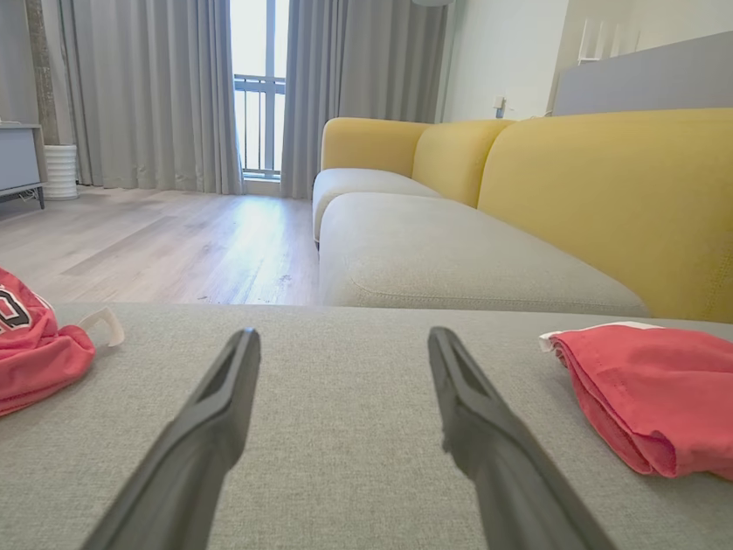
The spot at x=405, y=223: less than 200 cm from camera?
yes

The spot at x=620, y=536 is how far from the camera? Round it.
22 cm

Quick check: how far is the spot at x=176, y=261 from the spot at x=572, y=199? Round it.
152 cm

